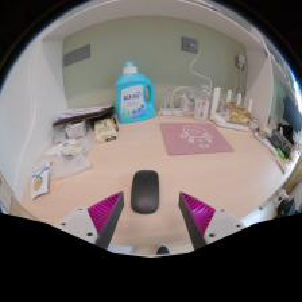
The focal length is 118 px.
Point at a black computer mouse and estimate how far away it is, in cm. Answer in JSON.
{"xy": [145, 190], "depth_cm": 22.5}
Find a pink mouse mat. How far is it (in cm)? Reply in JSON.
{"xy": [197, 138], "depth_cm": 41.4}
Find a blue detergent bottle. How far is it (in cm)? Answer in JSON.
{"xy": [132, 94], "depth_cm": 44.1}
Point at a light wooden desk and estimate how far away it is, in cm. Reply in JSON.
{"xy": [202, 175], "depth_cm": 28.1}
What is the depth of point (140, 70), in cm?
48.3
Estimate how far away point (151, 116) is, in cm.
54.1
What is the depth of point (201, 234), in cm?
6.6
